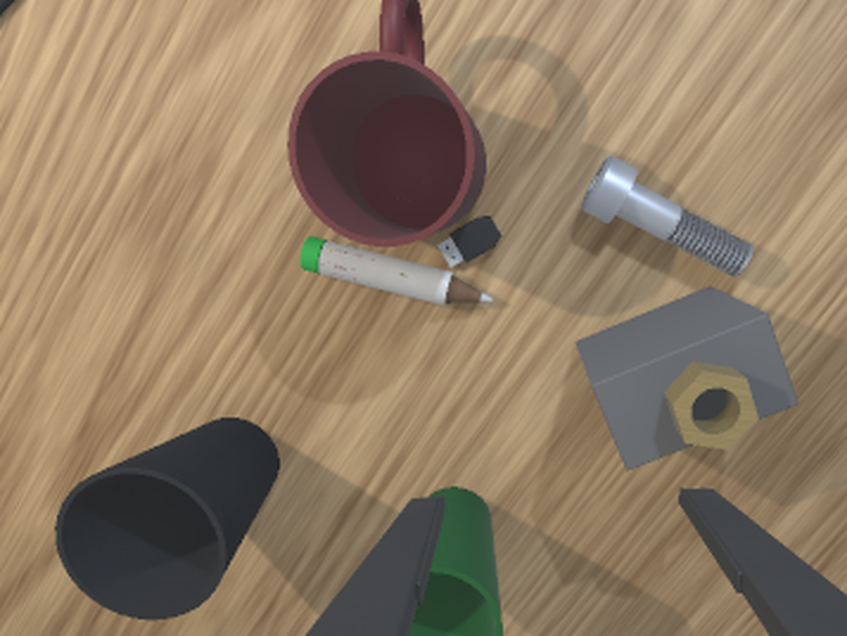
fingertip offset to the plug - 3 centimetres left, 6 centimetres up and 21 centimetres forward.
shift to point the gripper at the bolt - 7 centimetres right and 7 centimetres up.
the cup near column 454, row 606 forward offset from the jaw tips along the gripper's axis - 18 centimetres.
